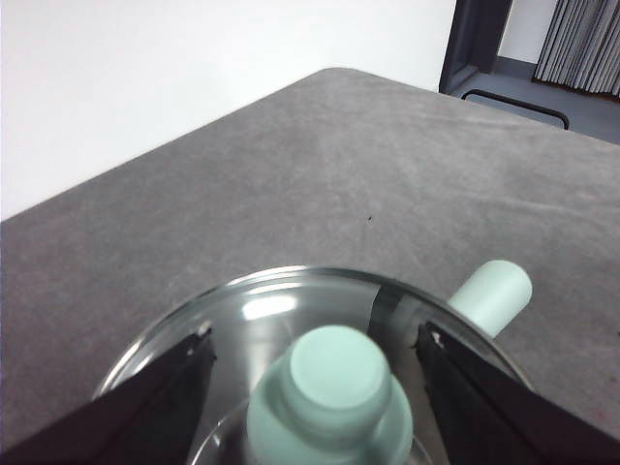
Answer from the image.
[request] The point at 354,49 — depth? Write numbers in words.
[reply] eighty-seven centimetres
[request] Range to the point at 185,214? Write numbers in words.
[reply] forty-six centimetres
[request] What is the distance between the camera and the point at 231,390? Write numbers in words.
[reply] eighteen centimetres
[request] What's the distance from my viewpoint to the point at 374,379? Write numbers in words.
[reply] twelve centimetres
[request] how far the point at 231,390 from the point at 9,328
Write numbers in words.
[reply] twenty-six centimetres
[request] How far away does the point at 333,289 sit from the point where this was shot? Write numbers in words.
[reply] twenty centimetres
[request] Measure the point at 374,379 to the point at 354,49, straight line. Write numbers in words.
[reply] eighty-five centimetres
